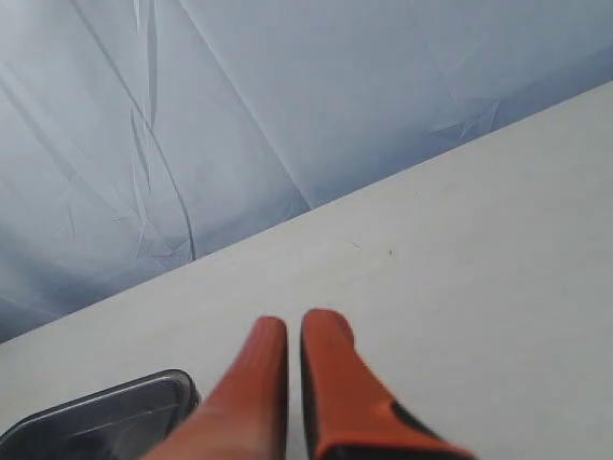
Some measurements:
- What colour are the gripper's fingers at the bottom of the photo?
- Reddish orange
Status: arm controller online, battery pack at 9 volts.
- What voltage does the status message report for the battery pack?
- 9 volts
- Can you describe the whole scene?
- A gripper with two fingers reaches in from the bottom edge over a pale, mostly bare tabletop. Part of a dark container with a rounded corner sits at the lower left. Behind the table hangs a wrinkled, pale sheet.
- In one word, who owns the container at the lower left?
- Unknown
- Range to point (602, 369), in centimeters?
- The depth is 32.7 centimeters.
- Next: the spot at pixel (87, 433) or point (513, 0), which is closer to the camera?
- Should be the spot at pixel (87, 433).
